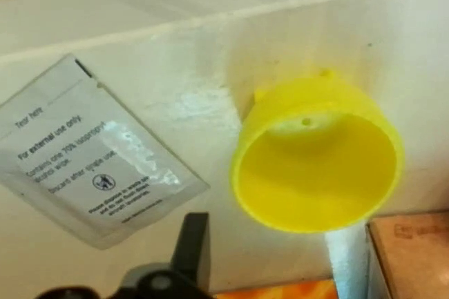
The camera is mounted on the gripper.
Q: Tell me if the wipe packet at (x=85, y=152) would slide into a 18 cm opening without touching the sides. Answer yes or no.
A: Yes
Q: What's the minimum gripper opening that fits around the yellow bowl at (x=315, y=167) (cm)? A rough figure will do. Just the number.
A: 6
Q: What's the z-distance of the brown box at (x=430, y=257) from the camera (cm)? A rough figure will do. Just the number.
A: 22
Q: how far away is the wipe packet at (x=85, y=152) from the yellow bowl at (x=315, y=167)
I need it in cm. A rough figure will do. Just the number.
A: 9
